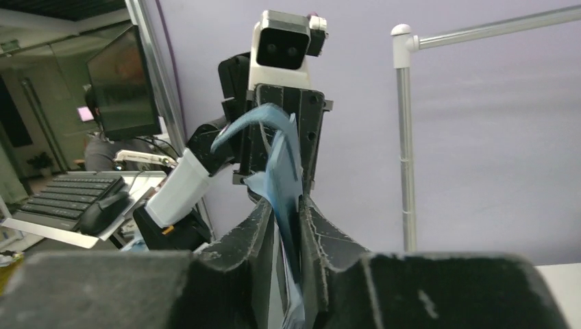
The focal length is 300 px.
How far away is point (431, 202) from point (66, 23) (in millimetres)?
5123

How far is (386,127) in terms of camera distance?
67.2cm

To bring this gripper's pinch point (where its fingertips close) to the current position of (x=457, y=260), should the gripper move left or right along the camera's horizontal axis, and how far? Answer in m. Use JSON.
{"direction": "right", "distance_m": 0.021}

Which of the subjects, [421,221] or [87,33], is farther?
[87,33]

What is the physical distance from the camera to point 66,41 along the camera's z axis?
4.032m

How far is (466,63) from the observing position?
605mm

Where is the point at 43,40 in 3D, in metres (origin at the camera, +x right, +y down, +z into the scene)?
(-3.314, -1.693, 3.963)

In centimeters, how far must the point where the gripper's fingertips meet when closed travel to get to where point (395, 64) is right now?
40.0

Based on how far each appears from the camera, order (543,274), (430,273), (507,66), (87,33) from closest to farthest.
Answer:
(430,273) → (507,66) → (543,274) → (87,33)

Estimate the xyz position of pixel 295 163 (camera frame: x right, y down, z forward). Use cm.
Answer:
(0.3, -0.1, 14.6)

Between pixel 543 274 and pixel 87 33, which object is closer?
pixel 543 274

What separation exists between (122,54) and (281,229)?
0.621 meters

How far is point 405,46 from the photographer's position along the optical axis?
45.1 centimetres

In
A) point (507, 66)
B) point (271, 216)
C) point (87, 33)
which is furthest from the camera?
point (87, 33)

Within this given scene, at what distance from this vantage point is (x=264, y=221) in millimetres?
105

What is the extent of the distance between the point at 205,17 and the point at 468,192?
0.725 meters

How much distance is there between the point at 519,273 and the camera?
0.033 meters

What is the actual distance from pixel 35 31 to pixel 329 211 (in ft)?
16.612

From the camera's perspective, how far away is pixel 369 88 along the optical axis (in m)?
0.650

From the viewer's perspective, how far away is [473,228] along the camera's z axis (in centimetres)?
72.1

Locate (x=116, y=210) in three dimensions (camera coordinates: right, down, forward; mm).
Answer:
(-326, 86, 557)

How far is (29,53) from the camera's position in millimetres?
3980

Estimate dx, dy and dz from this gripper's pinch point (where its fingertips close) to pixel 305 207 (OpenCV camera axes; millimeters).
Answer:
(8, 0, -29)

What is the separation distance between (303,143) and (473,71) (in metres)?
0.551

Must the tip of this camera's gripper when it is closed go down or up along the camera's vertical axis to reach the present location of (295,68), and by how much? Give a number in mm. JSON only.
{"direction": "up", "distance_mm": 104}

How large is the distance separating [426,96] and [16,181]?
5.432 meters

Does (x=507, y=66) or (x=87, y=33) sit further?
(x=87, y=33)
